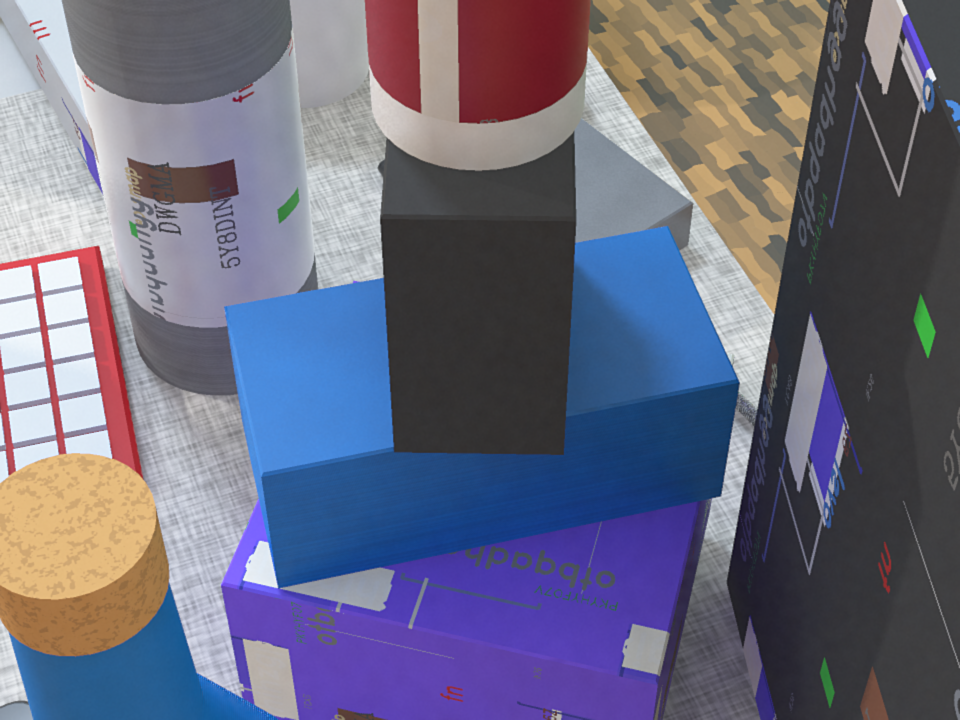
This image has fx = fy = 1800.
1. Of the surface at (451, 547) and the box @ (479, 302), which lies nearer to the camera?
box @ (479, 302)
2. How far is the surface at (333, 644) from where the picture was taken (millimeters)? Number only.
542
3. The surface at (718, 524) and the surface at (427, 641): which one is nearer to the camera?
surface at (427, 641)
